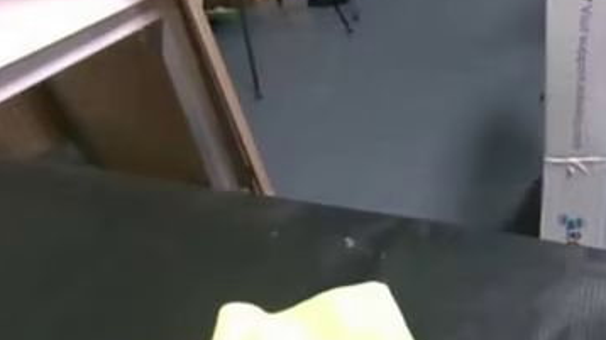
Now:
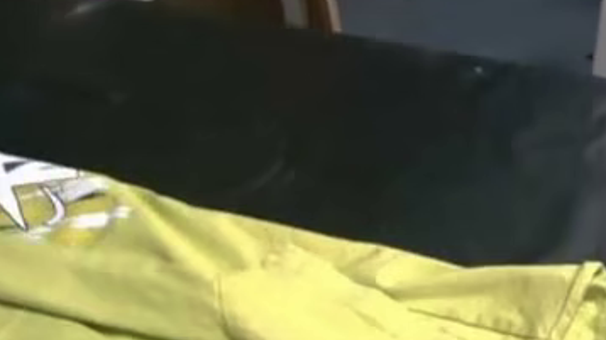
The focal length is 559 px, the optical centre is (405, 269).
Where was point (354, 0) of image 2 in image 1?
[293, 57]
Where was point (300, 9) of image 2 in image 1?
[198, 92]
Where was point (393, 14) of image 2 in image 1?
[334, 68]
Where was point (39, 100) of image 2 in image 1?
out of view
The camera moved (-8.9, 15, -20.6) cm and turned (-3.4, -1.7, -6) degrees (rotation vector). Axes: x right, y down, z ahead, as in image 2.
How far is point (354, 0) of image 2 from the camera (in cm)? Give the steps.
Match in image 1: (293, 57)
Lens distortion: small
Without the rotation = (293, 57) rotated by (3.4, 1.7, 6) degrees = (332, 9)
Parallax in x = 332 − 354 = -22 px
Pixels from centre = 332 − 405 = -73 px
Depth = (focal length × move right − pixels from centre × move ahead) / parallax = (559 × (-8.9) − (-73) × (-20.6)) / (-22) = (-4975.1 − 1503.8) / (-22) = -6478.9 / (-22) = 294.5 cm
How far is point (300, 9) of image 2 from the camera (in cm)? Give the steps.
Match in image 1: (198, 92)
Lens distortion: small
Without the rotation = (198, 92) rotated by (3.4, 1.7, 6) degrees = (234, 37)
Parallax in x = 234 − 300 = -66 px
Pixels from centre = 234 − 405 = -171 px
Depth = (focal length × move right − pixels from centre × move ahead) / parallax = (559 × (-8.9) − (-171) × (-20.6)) / (-66) = (-4975.1 − 3522.6) / (-66) = -8497.7 / (-66) = 128.8 cm
